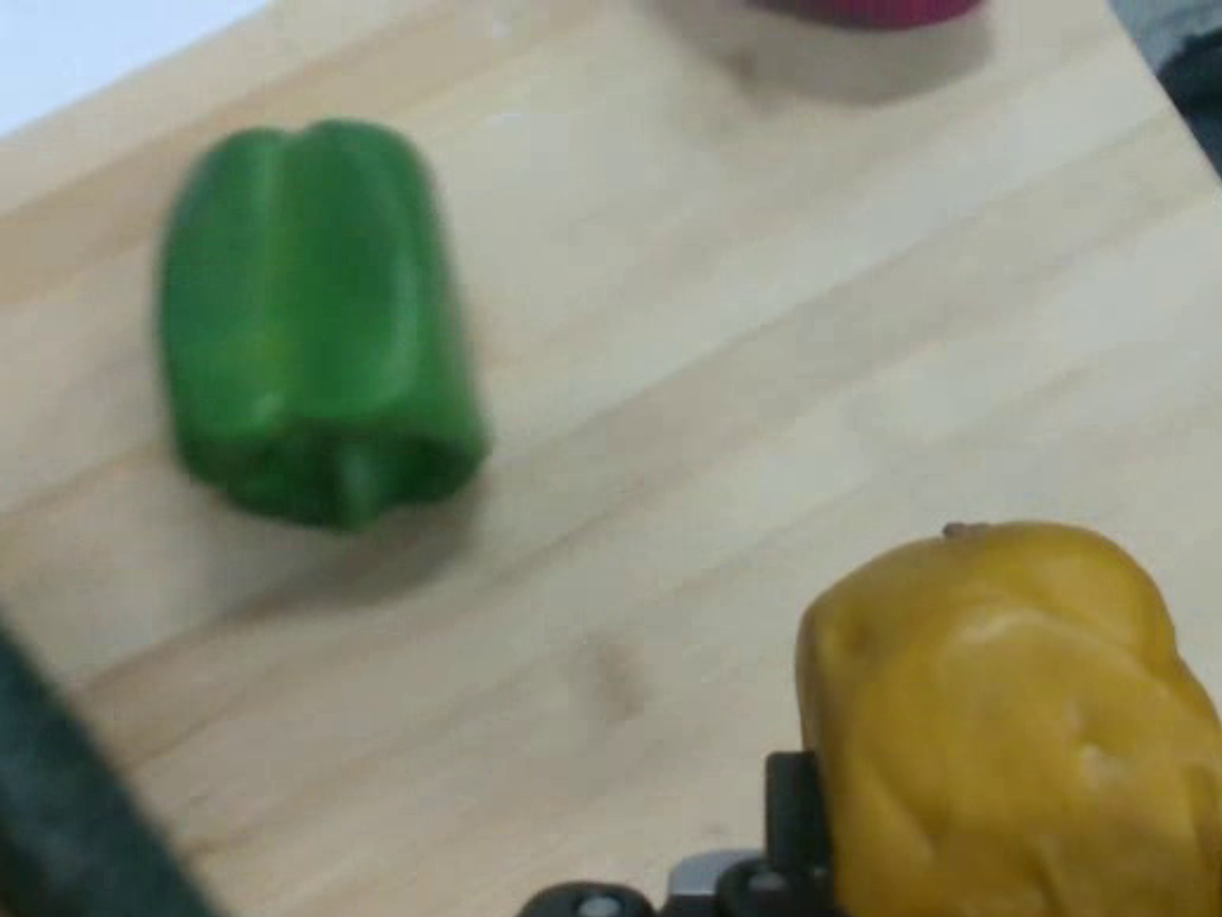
**Question:** Looking at the picture, what's the actual width of the pepper seen at <316, 323> in mm? Use a full sentence.
**Answer:** The width of the pepper seen at <316, 323> is 64 mm.

**Question:** For this image, determine the depth of the pepper seen at <316, 323>. In mm, please. Use a full sentence.
**Answer:** The distance from the camera to the pepper seen at <316, 323> is 303 mm.

**Question:** What is the depth value of the potato seen at <1021, 785> in mm? Use a full sentence.
**Answer:** Seen from the camera, the potato seen at <1021, 785> lies at a depth of 147 mm.

**Question:** How long is the pepper seen at <316, 323> in actual size in mm? Use a full sentence.
**Answer:** The real-world length of the pepper seen at <316, 323> comes to approximately 91 mm.

